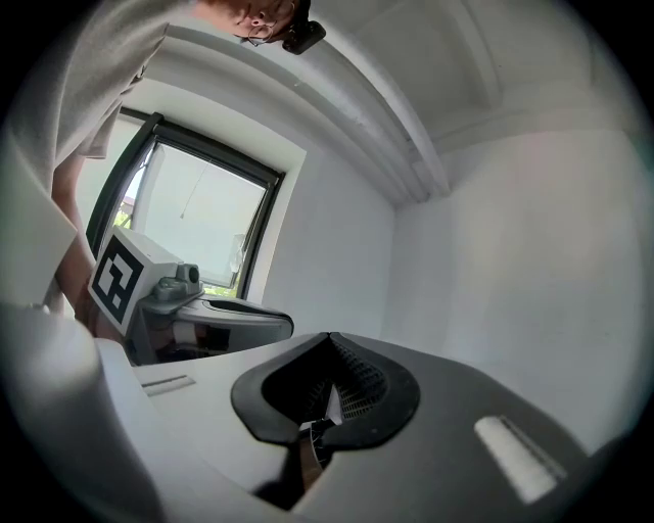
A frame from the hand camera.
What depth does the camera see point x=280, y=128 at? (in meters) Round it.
~0.63 meters
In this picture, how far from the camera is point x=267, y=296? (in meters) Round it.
~0.60 meters
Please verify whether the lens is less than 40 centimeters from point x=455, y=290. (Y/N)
N
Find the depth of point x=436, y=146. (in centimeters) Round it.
~127 centimeters
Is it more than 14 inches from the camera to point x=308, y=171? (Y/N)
Y
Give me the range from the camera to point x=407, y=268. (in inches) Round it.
~47 inches
